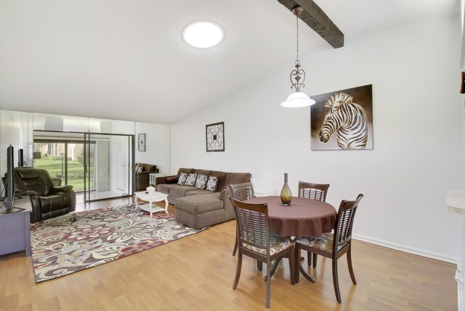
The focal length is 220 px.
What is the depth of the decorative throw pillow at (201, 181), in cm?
543.8
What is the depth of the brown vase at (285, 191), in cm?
249.2
